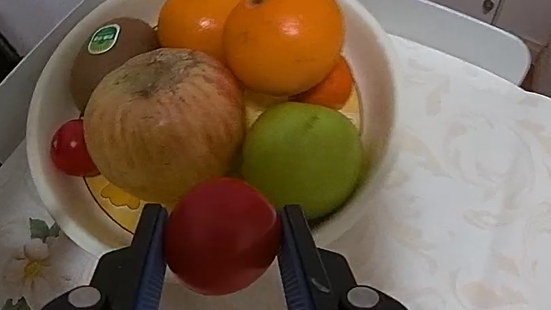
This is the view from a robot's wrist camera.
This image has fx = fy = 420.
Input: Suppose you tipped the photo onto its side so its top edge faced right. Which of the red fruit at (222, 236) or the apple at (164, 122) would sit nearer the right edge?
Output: the apple
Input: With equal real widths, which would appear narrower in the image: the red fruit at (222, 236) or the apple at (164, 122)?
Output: the apple
